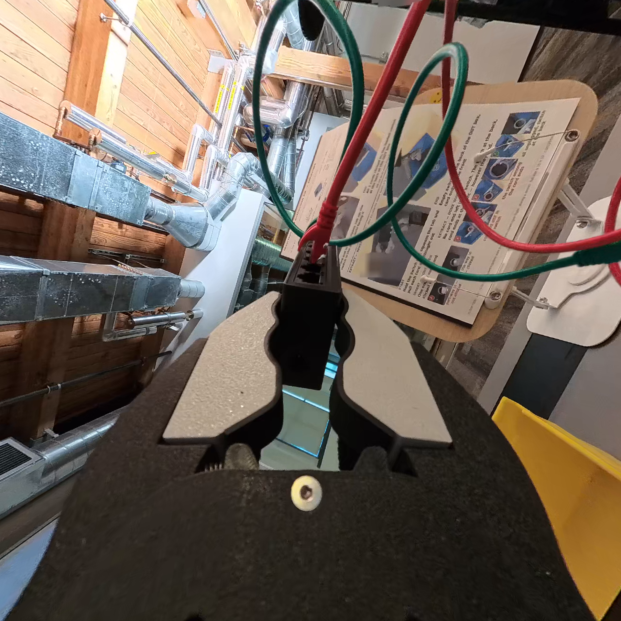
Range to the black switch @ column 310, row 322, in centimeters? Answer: approximately 11.0 cm
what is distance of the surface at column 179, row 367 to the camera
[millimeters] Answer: approximately 81 mm
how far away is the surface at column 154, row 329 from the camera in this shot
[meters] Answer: approximately 2.724 m
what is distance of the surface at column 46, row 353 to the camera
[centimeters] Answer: approximately 207.5 cm
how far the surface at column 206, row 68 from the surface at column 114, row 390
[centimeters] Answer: approximately 384.5 cm
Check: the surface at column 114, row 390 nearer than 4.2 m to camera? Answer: yep
